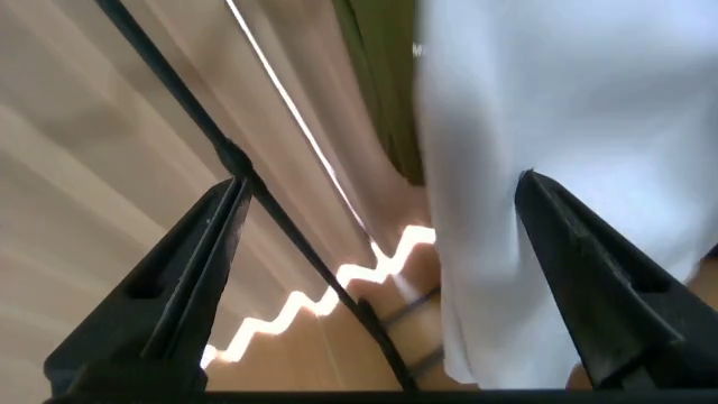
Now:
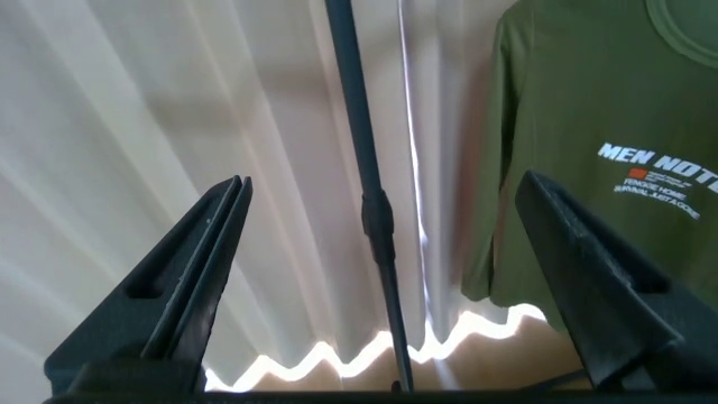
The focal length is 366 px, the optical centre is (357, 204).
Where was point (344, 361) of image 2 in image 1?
[316, 300]
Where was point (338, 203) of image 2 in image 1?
hidden
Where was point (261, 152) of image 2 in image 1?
[161, 142]
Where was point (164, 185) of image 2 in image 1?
[93, 194]
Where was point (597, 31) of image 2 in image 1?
out of view
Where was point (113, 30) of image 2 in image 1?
out of view
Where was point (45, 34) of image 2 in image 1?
out of view
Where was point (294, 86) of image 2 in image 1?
[163, 81]
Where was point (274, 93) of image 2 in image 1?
[148, 91]
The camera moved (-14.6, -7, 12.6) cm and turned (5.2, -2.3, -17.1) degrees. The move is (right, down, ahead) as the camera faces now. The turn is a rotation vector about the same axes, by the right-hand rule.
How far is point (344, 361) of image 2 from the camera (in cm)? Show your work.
Same point in image 1: (316, 300)
Lens distortion: small
With the camera's turn undone = (316, 300) rotated by (-5.2, 2.3, 17.1) degrees = (298, 321)
Parallax in x = 298 - 344 = -46 px
Pixels from centre = 298 - 357 = -59 px
Depth = (focal length * move right - pixels from centre * move ahead) / parallax = (366 * (-14.6) - (-59) * 12.6) / (-46) = (-5343.6 - (-743.4)) / (-46) = -4600.2 / (-46) = 100.0 cm
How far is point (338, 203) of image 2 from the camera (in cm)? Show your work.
Same point in image 1: hidden, so can't triangulate
Estimated depth ≈ 65.8 cm
